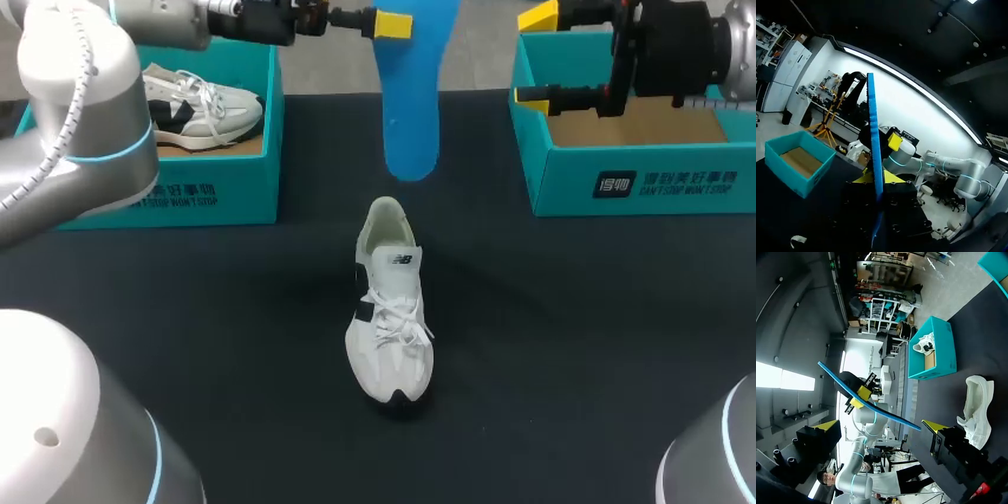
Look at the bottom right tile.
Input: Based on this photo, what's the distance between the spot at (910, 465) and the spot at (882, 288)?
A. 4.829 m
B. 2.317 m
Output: A
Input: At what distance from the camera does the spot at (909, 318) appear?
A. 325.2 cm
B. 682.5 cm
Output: A
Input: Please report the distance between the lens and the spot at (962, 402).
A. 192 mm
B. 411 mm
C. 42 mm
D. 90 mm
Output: B
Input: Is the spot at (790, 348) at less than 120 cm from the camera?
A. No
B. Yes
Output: A
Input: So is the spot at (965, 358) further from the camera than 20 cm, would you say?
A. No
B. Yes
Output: B
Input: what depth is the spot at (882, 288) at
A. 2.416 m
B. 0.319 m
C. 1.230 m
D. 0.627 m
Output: A
